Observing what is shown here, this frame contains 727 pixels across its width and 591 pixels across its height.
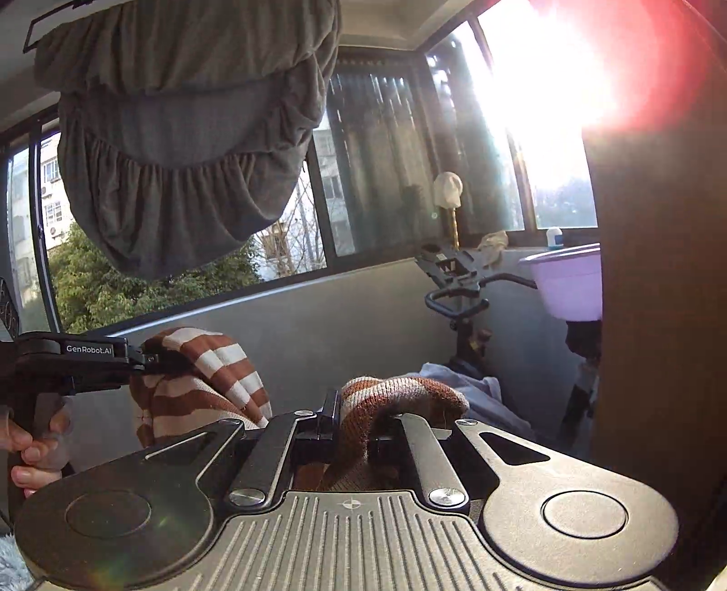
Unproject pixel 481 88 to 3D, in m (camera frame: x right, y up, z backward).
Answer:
(0.712, 1.217, -1.413)

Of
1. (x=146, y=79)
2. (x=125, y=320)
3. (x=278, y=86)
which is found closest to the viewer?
(x=146, y=79)

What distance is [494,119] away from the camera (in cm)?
142.3

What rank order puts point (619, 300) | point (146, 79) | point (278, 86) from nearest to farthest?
point (619, 300) → point (146, 79) → point (278, 86)

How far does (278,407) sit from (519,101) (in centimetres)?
182.9

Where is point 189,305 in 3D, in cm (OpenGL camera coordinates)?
(-73.9, 5.6, -147.7)

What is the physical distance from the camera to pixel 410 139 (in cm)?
182.7

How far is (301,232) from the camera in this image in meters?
1.674

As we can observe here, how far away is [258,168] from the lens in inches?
41.31

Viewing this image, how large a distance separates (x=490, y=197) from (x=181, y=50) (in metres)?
1.589

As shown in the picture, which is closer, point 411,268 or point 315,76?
point 315,76

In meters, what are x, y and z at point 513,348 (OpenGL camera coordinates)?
(0.783, -0.145, -1.478)

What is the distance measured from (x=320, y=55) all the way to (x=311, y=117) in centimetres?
32.2

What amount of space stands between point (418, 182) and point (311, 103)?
1.011m

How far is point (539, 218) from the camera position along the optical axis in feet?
4.367

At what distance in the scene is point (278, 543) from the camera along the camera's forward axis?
0.046m

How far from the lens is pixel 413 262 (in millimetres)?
1714

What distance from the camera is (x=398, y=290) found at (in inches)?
65.96

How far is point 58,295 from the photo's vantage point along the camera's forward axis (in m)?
1.310

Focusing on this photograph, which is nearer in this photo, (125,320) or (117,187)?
(117,187)

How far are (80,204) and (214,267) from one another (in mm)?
765

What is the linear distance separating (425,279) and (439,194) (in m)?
0.460

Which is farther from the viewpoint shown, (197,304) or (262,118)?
(197,304)
